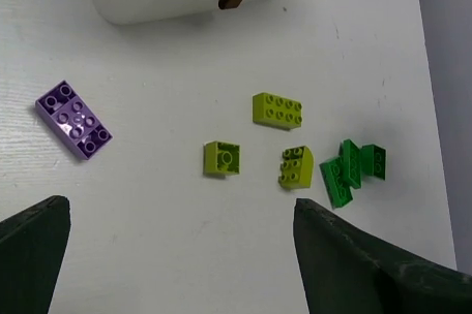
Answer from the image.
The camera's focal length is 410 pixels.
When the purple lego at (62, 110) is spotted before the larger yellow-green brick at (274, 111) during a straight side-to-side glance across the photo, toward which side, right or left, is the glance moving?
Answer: Right.
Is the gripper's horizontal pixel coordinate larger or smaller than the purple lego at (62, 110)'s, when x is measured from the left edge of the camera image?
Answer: Larger.
